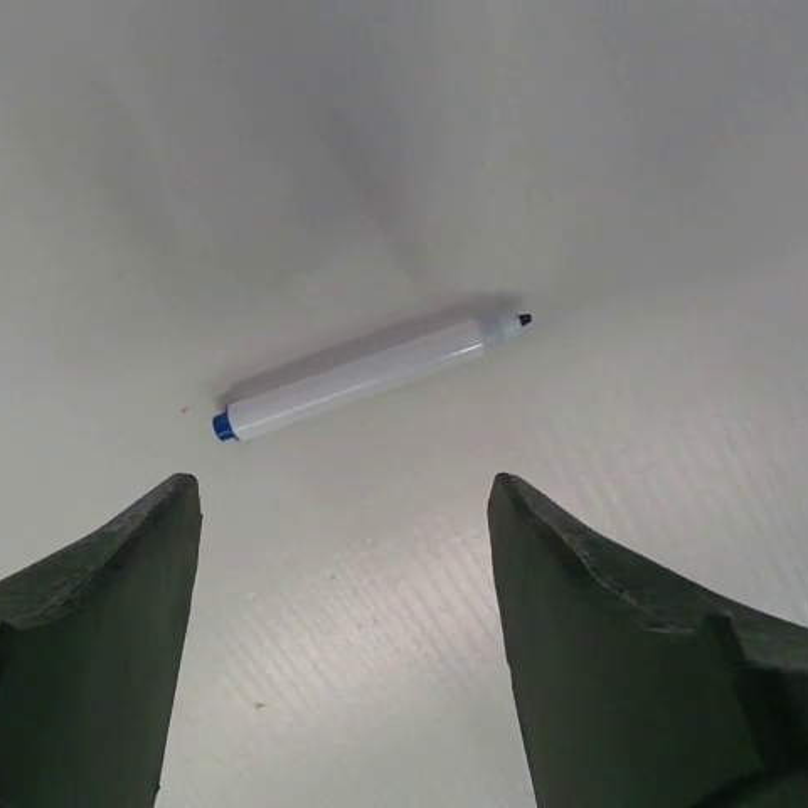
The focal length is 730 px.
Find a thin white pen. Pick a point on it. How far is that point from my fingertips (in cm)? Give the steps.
Where the fingertips would meet: at (344, 487), depth ≈ 14.9 cm
Thin white pen: at (374, 371), depth ≈ 18.7 cm
Ahead = object depth − fingertip depth = 18.7 − 14.9 = 3.8 cm
Right of the fingertips ≈ 0.7 cm
Down from the fingertips ≈ -2.5 cm
Straight-line distance = √(ahead² + right² + down²) = √(3.8² + 0.7² + (-2.5)²) = 4.6 cm
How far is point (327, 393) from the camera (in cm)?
19.0
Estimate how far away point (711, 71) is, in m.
0.158
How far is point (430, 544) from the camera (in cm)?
19.9
